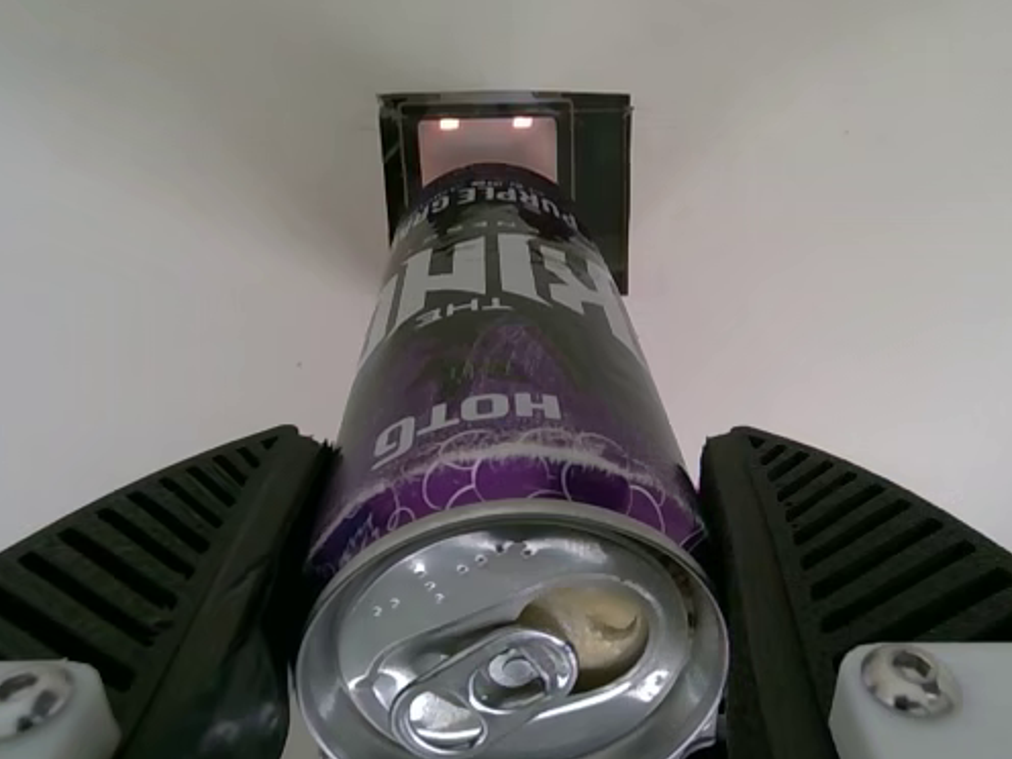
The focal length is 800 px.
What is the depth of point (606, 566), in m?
0.098
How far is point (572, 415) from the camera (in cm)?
10.5
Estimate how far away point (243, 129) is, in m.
0.210
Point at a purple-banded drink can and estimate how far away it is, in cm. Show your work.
Pixel: (515, 647)
Edge pixels: (336, 473), (696, 516)
Span in pixels = sqrt((696 - 336)^2 + (516 - 473)^2) = 363 px
Physical span ≈ 4.7 cm
Distance from the camera = focal length * physical span / span in pixels = 800 * 4.7 / 363 = 10.4 cm
